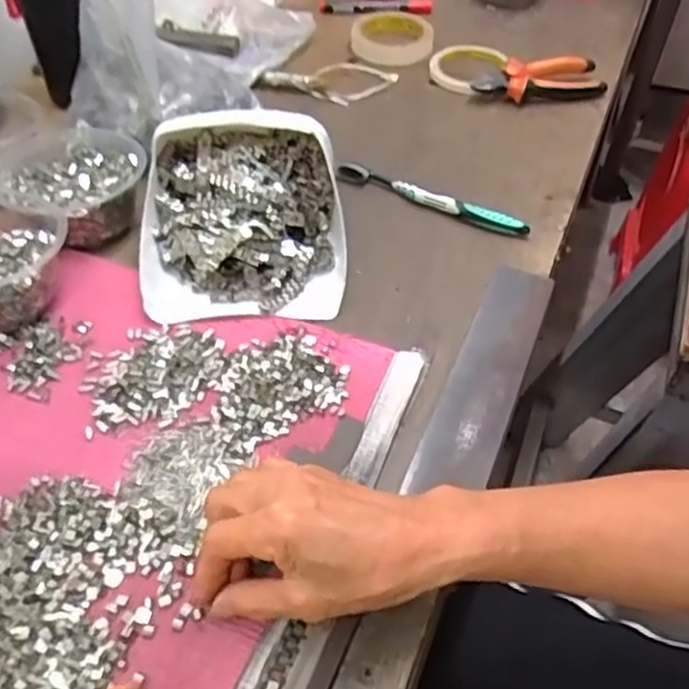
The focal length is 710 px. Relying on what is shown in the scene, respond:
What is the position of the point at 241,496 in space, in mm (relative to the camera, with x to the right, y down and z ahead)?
(-53, 78, 383)

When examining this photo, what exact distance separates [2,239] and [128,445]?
19.3cm

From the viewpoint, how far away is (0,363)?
50.6cm

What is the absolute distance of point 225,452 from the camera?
0.457 meters

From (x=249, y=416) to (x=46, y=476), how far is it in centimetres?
12.4

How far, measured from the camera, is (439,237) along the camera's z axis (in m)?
0.608

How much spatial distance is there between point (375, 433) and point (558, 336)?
107.0cm

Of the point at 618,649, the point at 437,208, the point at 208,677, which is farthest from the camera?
the point at 437,208

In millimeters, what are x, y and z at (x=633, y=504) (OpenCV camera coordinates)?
(154, 84, 377)

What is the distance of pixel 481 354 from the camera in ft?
1.677

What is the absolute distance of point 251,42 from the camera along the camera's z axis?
2.662ft

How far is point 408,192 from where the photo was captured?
2.061 ft

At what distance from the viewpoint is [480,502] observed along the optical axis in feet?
1.231

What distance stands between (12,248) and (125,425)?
16.1cm

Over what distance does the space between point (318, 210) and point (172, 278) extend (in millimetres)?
129

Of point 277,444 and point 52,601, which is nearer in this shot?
point 52,601

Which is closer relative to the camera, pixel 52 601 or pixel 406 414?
pixel 52 601

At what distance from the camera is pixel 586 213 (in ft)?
5.427

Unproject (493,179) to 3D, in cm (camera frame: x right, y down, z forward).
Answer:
(14.3, -15.7, 65.8)

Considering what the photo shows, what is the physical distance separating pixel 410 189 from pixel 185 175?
0.635 feet

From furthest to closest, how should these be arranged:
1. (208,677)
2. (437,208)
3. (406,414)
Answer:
1. (437,208)
2. (406,414)
3. (208,677)

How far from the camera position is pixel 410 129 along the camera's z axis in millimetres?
714

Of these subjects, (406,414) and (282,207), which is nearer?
(406,414)
